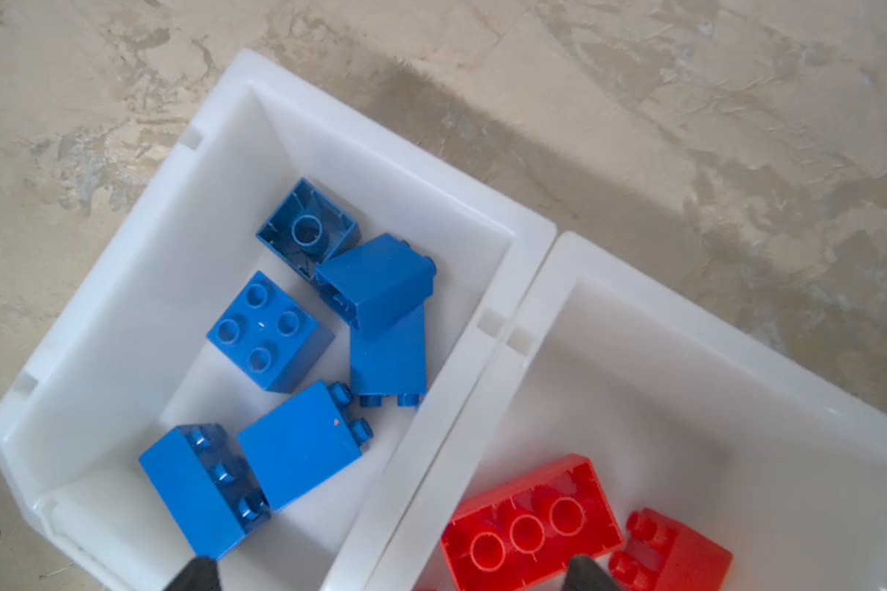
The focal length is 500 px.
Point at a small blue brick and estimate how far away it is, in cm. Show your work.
Location: (268, 335)
Edges: (242, 369), (297, 304)
Size in pixels = √((297 - 242)² + (369 - 304)²) = 85 px
Actual size ≈ 3.0 cm
Depth = focal length · actual size / size in pixels = 500 · 3.0 / 85 = 17.6 cm
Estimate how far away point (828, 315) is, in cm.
21.9
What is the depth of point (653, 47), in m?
0.247
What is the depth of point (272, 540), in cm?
21.5
